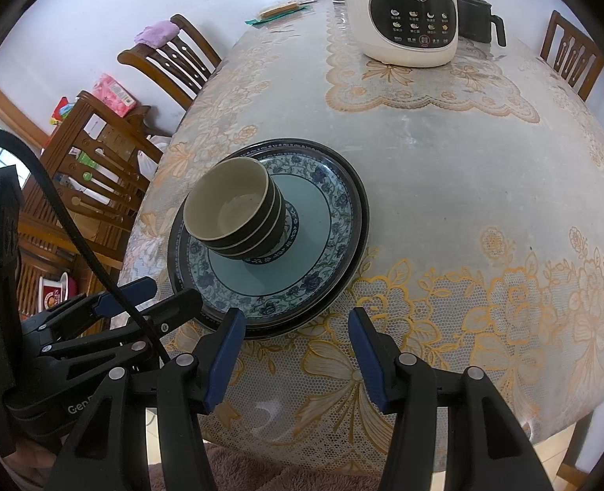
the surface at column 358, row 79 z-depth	26 centimetres
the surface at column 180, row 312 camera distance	12 centimetres
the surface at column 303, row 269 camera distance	16 centimetres
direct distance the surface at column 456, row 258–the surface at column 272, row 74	37 centimetres
